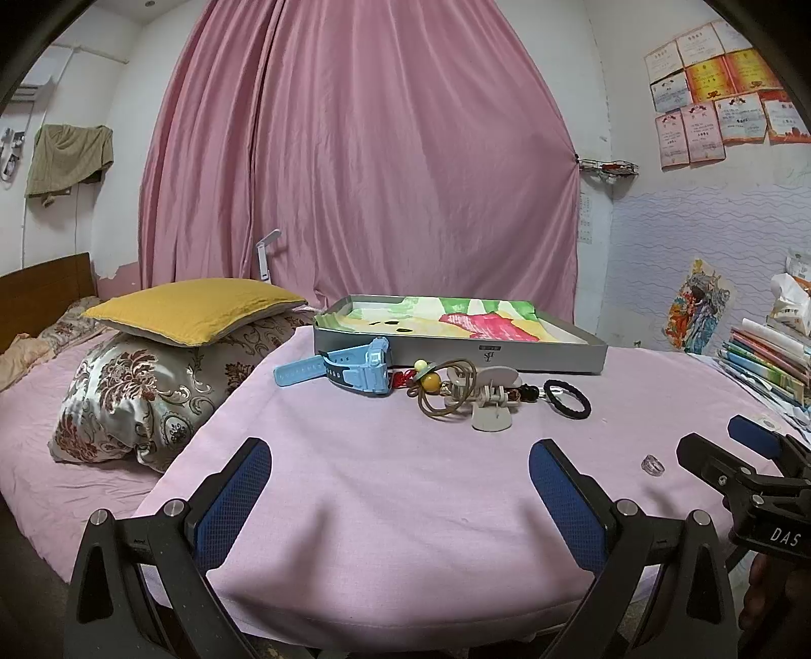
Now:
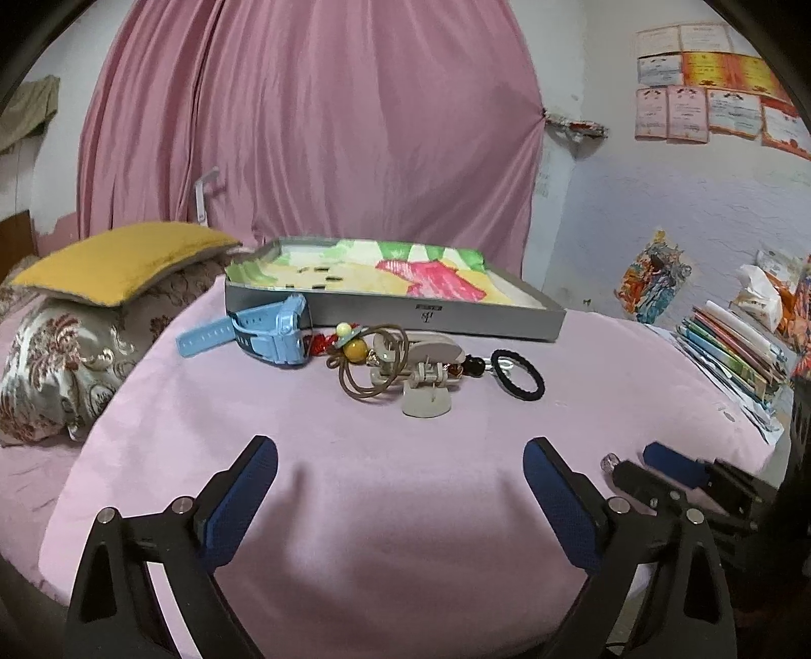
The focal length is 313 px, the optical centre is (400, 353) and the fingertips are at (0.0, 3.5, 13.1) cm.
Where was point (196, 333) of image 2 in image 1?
[291, 367]
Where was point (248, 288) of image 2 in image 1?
[337, 332]
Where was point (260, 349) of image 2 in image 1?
[351, 380]
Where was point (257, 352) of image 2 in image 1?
[348, 383]
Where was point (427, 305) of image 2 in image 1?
[488, 346]
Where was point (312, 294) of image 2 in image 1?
[393, 337]
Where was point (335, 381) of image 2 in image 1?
[415, 406]
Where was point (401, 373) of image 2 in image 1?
[469, 397]
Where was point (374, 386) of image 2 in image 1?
[448, 407]
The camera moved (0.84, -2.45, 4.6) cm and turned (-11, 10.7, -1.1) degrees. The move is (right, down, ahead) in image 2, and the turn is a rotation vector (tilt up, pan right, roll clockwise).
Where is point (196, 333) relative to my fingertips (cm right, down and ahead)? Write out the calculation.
Match in image 1: (291, 367)
Lens distortion: too large to triangulate
Depth ≈ 20.2 cm
Right of the camera ≈ -15.7 cm
Down from the camera ≈ -1.5 cm
Offset = (right, down, depth) - fingertips = (-15.7, -1.5, 20.2) - (0.0, 3.5, 13.1) = (-15.7, -5.0, 7.1) cm
Between the fingers? no
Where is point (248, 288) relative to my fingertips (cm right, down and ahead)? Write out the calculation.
Match in image 1: (337, 332)
Lens distortion: too large to triangulate
Depth ≈ 23.2 cm
Right of the camera ≈ -12.6 cm
Down from the camera ≈ -5.3 cm
Offset = (right, down, depth) - fingertips = (-12.6, -5.3, 23.2) - (0.0, 3.5, 13.1) = (-12.6, -8.8, 10.1) cm
Between the fingers? no
